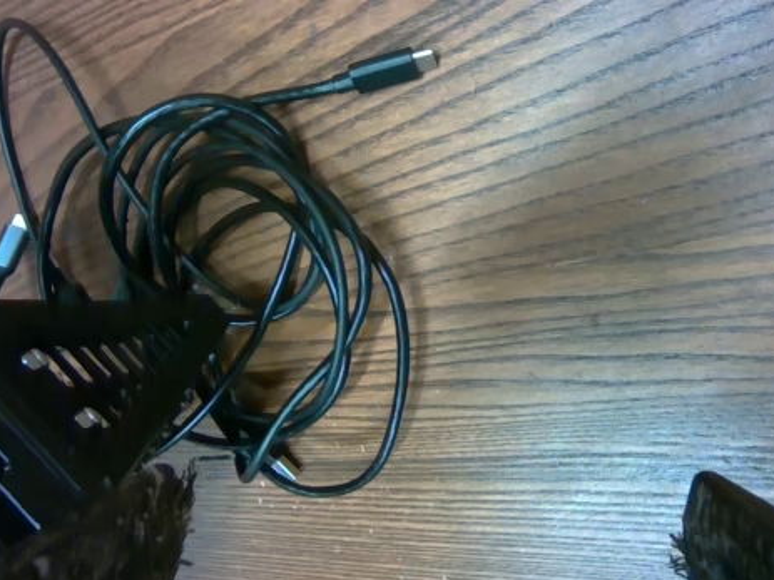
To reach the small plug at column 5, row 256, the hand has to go left.
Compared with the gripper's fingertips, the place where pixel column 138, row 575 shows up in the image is lower.
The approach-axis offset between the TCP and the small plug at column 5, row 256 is 17 cm.
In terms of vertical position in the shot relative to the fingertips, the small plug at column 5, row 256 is further up.
